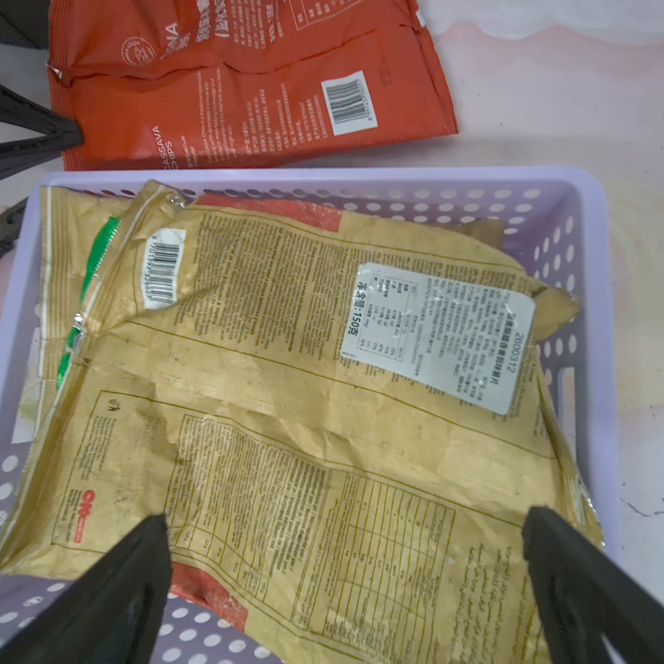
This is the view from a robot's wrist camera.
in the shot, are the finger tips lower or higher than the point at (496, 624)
Higher
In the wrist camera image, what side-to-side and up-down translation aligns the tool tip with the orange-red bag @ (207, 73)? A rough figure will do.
Left by 0.12 m, then up by 0.11 m
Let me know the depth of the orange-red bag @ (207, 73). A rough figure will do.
0.31 m
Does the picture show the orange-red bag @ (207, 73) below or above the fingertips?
Above
